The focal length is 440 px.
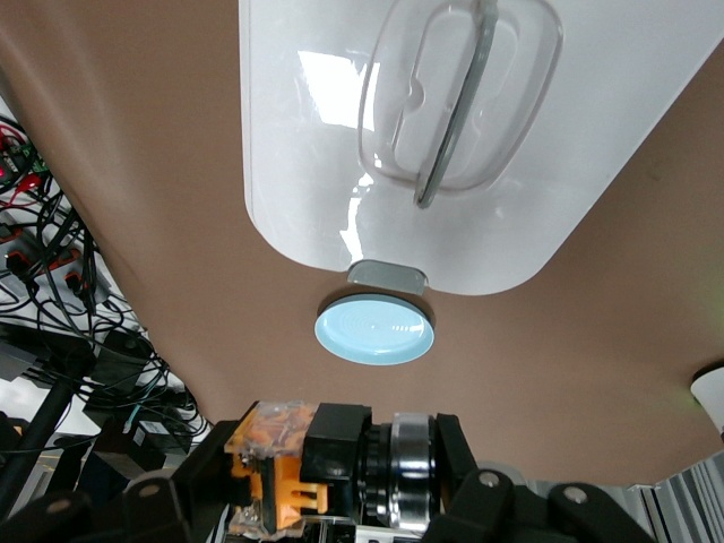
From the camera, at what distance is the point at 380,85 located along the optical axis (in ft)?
0.82

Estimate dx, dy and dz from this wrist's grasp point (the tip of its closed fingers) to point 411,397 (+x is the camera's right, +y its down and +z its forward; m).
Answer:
(0.106, 0.195, 0.733)

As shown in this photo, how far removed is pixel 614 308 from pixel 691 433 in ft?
1.80

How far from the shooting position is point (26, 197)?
55.9 centimetres

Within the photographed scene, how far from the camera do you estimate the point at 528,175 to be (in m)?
0.28

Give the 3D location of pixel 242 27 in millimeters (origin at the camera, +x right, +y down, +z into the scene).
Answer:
(-65, -131, 231)

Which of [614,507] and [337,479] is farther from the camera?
[337,479]

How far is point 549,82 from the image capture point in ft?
0.78

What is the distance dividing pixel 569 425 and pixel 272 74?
38.31 inches

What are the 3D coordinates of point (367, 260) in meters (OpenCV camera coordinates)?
(0.002, -0.010, 0.356)

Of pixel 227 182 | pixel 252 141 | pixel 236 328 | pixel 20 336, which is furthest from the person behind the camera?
pixel 20 336

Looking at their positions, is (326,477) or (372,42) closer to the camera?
(326,477)

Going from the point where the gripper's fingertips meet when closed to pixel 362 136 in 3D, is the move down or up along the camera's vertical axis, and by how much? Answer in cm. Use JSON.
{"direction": "up", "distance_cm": 14.6}

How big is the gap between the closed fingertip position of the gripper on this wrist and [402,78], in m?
0.19

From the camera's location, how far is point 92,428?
117.3 centimetres

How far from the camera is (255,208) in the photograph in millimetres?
326

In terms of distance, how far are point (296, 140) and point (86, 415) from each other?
105.8 cm

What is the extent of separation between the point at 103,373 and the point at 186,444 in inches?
14.06

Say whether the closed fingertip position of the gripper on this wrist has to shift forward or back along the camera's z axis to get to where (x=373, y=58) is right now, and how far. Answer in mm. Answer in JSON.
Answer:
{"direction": "forward", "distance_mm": 73}

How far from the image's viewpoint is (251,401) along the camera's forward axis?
3.203 feet

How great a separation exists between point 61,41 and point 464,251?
40.5 cm

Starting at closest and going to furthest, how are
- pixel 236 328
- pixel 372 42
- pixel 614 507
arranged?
pixel 614 507 < pixel 372 42 < pixel 236 328

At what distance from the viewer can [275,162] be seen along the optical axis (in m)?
0.29

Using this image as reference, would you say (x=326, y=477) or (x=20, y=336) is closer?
(x=326, y=477)

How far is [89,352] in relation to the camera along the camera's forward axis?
2.833ft

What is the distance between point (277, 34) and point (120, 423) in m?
1.10

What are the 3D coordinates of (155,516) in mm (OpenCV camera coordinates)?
(-47, 55, 98)
